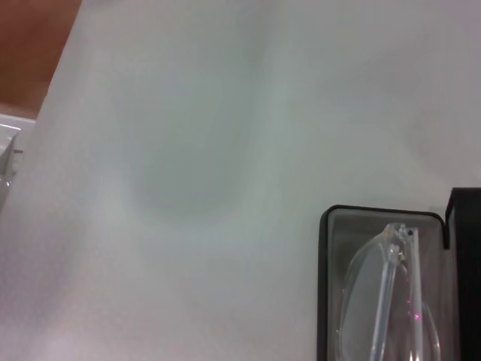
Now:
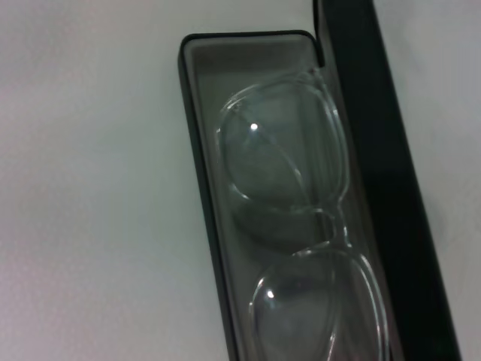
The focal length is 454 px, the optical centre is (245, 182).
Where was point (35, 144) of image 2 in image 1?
[201, 263]
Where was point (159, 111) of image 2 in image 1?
[297, 251]
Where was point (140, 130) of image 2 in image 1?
[279, 265]
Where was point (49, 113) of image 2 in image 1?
[215, 240]
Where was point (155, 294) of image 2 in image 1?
out of view
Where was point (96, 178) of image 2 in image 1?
[240, 299]
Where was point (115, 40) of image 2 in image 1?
[274, 186]
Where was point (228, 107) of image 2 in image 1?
[356, 260]
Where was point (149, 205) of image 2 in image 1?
[275, 331]
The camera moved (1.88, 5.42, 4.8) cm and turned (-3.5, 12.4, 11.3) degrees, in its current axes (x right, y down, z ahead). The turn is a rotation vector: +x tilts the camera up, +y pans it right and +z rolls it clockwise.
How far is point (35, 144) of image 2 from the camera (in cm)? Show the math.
In image 1: (201, 263)
Lens distortion: small
Without the rotation = (201, 263) rotated by (3.5, -12.4, -11.3) degrees = (115, 255)
Shift in y = 255 − 144 = 111 px
Pixels from centre = 255 − 182 = 73 px
Depth = (focal length × move down − pixels from centre × move ahead) / shift = (454 × 5.42 − 73 × 4.8) / 111 = (2460.68 − 350.4) / 111 = 2110.28 / 111 = 19.0 cm
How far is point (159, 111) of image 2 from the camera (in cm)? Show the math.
In image 1: (297, 251)
Lens distortion: small
Without the rotation = (297, 251) rotated by (3.5, -12.4, -11.3) degrees = (209, 221)
Shift in y = 221 − 111 = 110 px
Pixels from centre = 221 − 182 = 39 px
Depth = (focal length × move down − pixels from centre × move ahead) / shift = (454 × 5.42 − 39 × 4.8) / 110 = (2460.68 − 187.2) / 110 = 2273.48 / 110 = 20.7 cm
